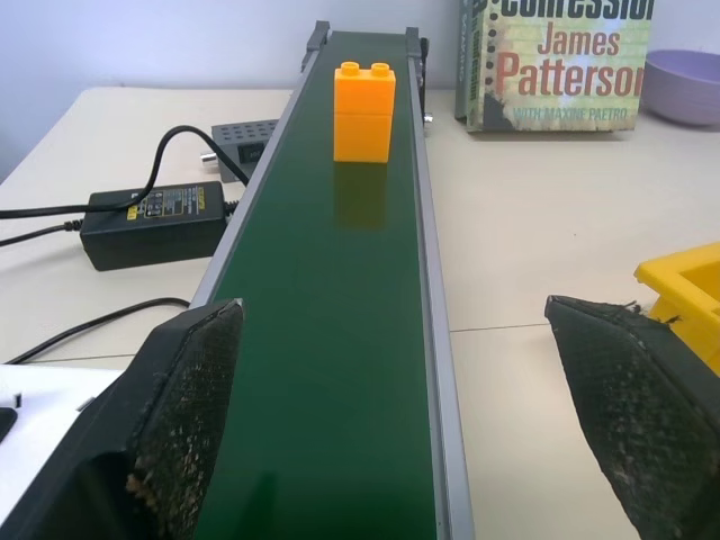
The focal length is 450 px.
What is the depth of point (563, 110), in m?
0.442
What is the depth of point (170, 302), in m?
0.270
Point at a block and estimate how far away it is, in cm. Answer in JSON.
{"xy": [362, 111], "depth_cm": 23.6}
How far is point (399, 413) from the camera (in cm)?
13.3
